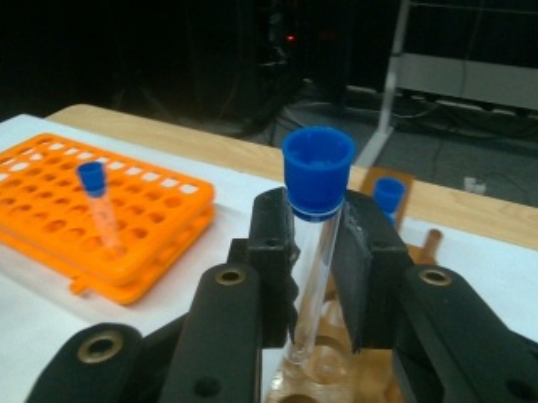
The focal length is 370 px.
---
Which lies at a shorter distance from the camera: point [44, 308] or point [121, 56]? It's point [44, 308].
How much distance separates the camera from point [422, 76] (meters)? Close to 1.53 m.
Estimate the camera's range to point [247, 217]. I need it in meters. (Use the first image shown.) The camera is 0.37 m from point [247, 217].
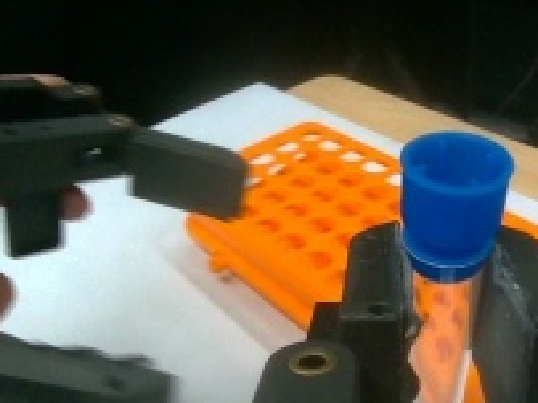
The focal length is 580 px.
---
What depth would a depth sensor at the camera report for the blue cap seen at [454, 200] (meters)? The depth is 0.07 m.
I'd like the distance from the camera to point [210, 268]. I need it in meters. I'd estimate 0.37 m.
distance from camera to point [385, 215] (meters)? About 0.33 m from the camera.
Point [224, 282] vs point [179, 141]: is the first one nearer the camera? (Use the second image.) no
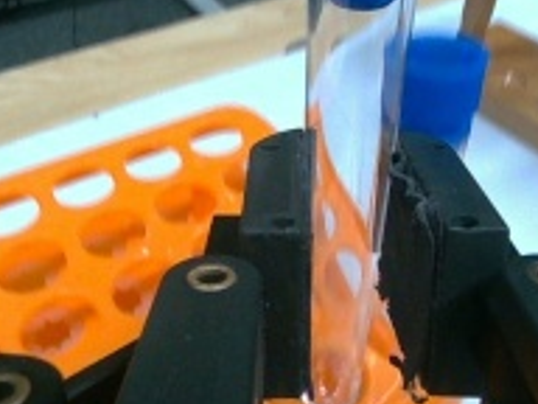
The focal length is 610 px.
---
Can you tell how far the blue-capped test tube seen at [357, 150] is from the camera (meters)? Its depth is about 0.07 m.
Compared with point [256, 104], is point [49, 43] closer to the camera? no
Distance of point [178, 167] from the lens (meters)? About 0.20 m from the camera.
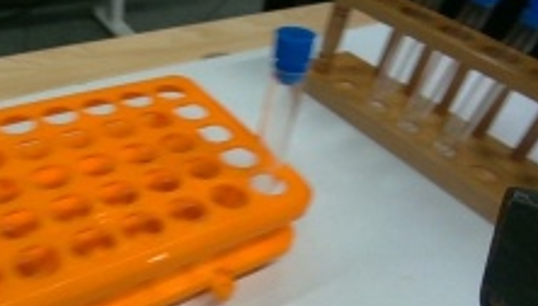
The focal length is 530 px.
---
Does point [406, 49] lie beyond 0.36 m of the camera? yes
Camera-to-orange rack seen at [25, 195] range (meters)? Roughly 0.21 m.
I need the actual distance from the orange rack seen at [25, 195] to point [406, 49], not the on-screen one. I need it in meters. About 0.42 m, straight-line.
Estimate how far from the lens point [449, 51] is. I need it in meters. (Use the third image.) That's 0.10 m.
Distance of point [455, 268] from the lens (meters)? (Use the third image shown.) Roughly 0.08 m from the viewpoint.
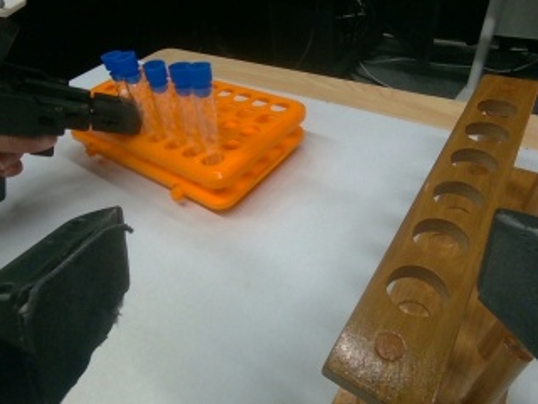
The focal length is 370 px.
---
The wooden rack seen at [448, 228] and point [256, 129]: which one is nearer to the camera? That's the wooden rack seen at [448, 228].
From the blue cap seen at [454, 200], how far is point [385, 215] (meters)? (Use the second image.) Just about 0.27 m.
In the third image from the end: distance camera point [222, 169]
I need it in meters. The depth is 0.19 m.
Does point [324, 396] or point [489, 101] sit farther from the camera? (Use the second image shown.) Point [489, 101] sits farther back.
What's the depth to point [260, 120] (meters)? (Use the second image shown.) Point [260, 120] sits about 0.57 m away.
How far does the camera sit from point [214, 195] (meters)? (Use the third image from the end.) Point [214, 195] sits about 0.18 m away.
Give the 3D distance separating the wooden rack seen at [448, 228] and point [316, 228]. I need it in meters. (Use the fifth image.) Approximately 0.13 m.
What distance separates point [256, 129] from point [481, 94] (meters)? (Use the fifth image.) Best guess: 0.17 m.
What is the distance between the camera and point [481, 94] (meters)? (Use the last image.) The camera is 0.24 m from point [481, 94].
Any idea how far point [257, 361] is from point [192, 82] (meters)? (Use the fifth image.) approx 0.18 m
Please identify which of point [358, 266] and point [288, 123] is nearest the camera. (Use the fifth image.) Closer: point [358, 266]
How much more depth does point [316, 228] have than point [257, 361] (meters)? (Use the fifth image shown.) Around 0.07 m, I think.
